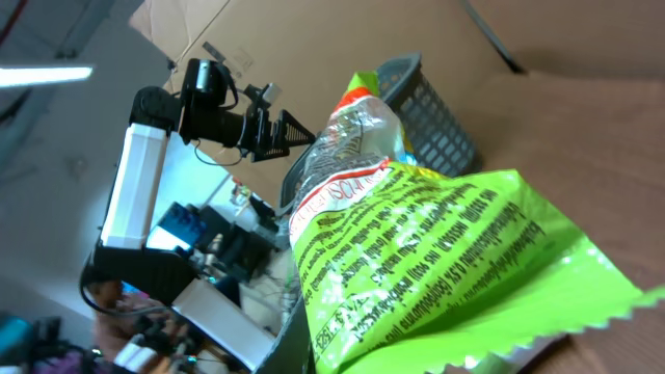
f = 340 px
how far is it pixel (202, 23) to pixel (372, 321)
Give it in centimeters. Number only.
92
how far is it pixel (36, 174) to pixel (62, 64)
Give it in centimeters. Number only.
108
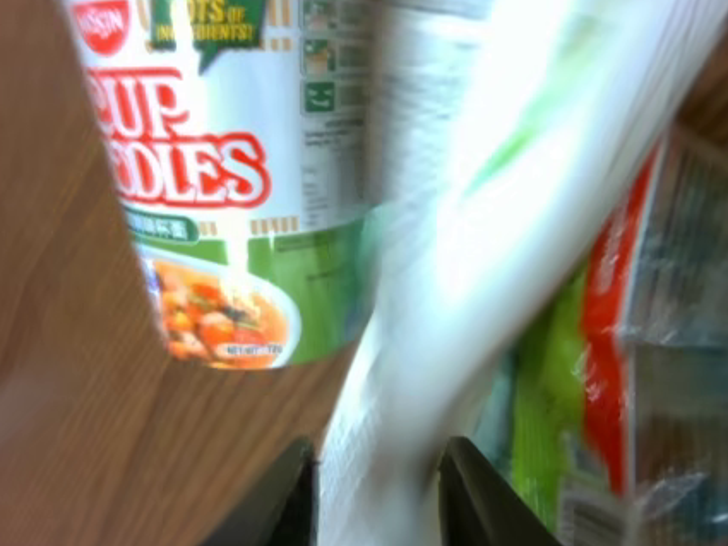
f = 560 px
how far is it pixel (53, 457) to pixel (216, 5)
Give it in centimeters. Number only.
30
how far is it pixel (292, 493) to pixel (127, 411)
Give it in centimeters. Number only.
25
